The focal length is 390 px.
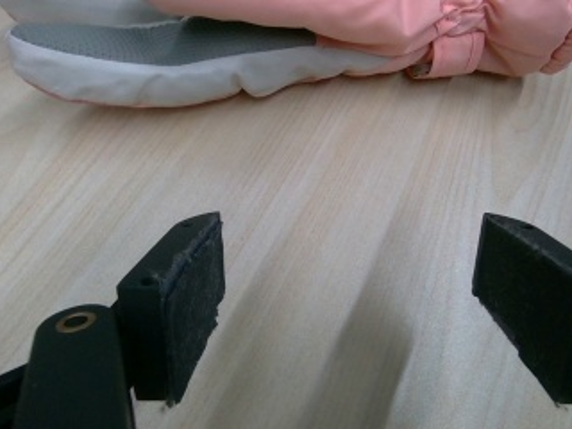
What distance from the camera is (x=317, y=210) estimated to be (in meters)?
0.14

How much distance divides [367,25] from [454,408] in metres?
0.13

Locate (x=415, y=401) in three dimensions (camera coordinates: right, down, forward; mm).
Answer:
(39, 56, 112)

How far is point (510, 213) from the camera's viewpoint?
14.1cm

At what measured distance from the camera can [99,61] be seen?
0.421 ft

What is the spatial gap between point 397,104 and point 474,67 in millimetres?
34

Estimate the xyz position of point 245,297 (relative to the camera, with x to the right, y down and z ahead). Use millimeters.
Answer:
(-12, 26, 124)

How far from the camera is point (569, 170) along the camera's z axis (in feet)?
0.50

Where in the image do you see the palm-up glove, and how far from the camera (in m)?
[492, 34], 0.142 m

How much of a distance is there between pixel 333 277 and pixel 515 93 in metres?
0.12

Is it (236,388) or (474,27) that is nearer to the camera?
(236,388)

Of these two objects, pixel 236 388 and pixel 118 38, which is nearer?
pixel 236 388

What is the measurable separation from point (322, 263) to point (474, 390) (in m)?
0.06

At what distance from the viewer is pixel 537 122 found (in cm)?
16.2

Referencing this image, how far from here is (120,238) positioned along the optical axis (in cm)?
13.0

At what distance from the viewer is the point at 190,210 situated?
0.445 feet

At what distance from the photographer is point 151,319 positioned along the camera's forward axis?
64 millimetres
